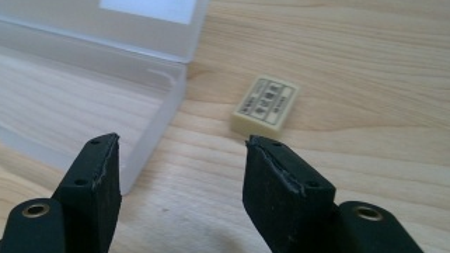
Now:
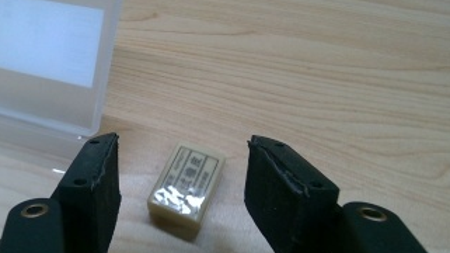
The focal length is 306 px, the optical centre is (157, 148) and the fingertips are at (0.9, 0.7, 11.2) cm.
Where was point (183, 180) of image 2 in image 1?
[263, 101]
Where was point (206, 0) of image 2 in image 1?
out of view
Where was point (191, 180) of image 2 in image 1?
[270, 101]
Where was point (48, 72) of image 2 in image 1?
[154, 12]
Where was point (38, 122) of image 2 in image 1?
[142, 53]
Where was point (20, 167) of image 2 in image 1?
[122, 93]
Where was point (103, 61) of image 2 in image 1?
[201, 1]
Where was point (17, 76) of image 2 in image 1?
[127, 16]
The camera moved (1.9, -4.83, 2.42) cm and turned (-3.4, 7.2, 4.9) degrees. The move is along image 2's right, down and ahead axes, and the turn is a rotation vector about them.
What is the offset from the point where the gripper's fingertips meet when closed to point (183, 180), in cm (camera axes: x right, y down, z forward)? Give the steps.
Match in image 1: (263, 101)
Lens distortion: small
Corrected for the turn = (263, 101) rotated by (3.4, -7.2, -4.9) degrees = (218, 77)
Parallax in y = 77 − 180 = -103 px
Pixels from centre = 77 − 148 = -71 px
Depth = (focal length × move down − pixels from centre × move ahead) ÷ parallax = (306 × (-4.83) − (-71) × 2.42) ÷ (-103) = (-1477.98 − (-171.82)) ÷ (-103) = -1306.16 ÷ (-103) = 12.7 cm
Right of the camera = (x − centre x) × depth ÷ focal length = (183 − 157) × 12.7 ÷ 306 = 1.1 cm
Down from the camera = (y − centre y) × depth ÷ focal length = (180 − 148) × 12.7 ÷ 306 = 1.3 cm
Offset = (right, down, depth) − fingertips = (1.1, 1.3, 12.7) − (0.9, 0.7, 11.2) = (0.2, 0.6, 1.5) cm
Between the fingers? maybe
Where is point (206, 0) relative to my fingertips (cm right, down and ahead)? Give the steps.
Match in image 1: out of view, so can't triangulate
Depth ≈ 21.4 cm
Right of the camera = (x − centre x) × depth ÷ focal length = (206 − 157) × 21.4 ÷ 306 = 3.4 cm
Down from the camera = (y − centre y) × depth ÷ focal length = (0 − 148) × 21.4 ÷ 306 = -10.4 cm
Offset = (right, down, depth) − fingertips = (3.4, -10.4, 21.4) − (0.9, 0.7, 11.2) = (2.5, -11.1, 10.2) cm
Between the fingers? no
